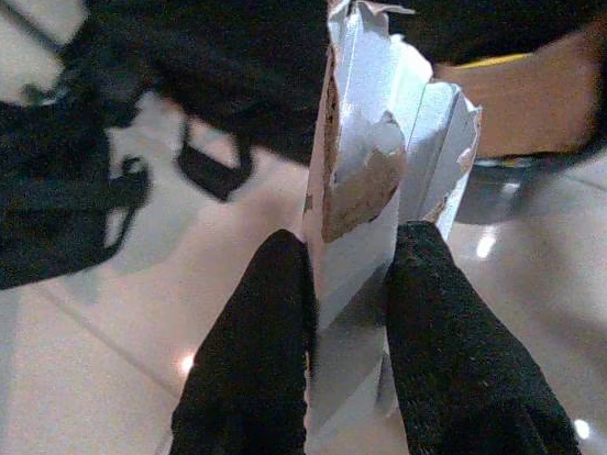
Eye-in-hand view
[request] What's farther from the viewpoint: the torn white-and-brown carton scrap near (375, 171) or the spot at (136, 389)?
[reply] The spot at (136, 389)
[request] whether the spot at (407, 311) is farther from the viewer than the spot at (241, 0)
[reply] No
[request] Estimate how far from the lens the spot at (354, 295) is.
[reply] Approximately 8 cm
[request] i need the depth for the spot at (341, 41)
[reply] Approximately 7 cm
[request] How far is the spot at (376, 379) from where the picture was taken?
[reply] Approximately 10 cm
[request] The spot at (492, 339) — depth?
[reply] Approximately 6 cm
[request] Determine the distance from the spot at (407, 311) to the torn white-and-brown carton scrap near (375, 171).
[reply] Approximately 2 cm
